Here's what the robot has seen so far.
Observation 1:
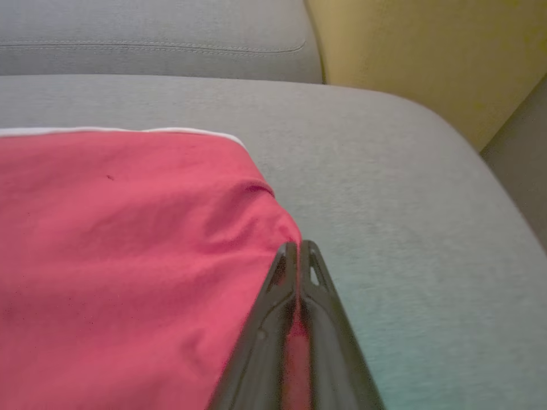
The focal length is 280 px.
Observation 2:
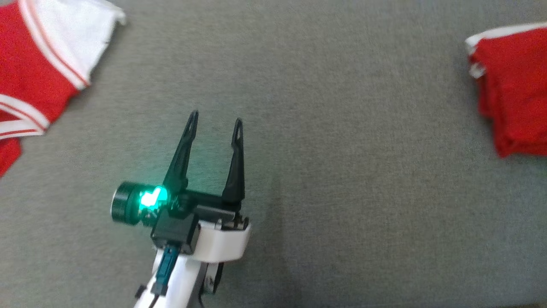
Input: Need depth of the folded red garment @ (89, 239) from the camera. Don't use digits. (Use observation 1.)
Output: Fourteen centimetres.
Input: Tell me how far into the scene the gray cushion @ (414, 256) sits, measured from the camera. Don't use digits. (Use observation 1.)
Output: Seventeen centimetres.
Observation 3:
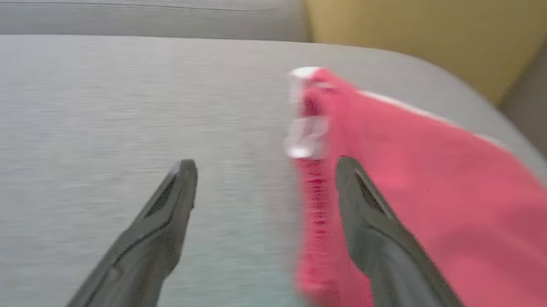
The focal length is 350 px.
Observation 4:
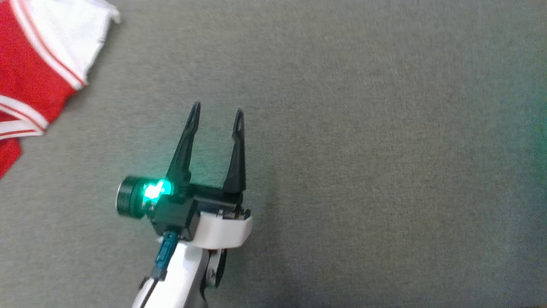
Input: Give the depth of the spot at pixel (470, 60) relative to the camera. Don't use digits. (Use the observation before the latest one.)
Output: Forty-six centimetres.
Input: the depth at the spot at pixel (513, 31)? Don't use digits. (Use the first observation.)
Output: Thirty-three centimetres.
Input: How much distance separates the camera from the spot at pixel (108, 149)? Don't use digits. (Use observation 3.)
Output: Nineteen centimetres.
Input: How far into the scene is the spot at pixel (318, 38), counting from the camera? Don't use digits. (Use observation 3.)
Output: Fifty centimetres.
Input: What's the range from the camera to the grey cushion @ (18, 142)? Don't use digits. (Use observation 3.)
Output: Eighteen centimetres.
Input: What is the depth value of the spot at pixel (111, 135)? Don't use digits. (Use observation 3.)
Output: Twenty centimetres.
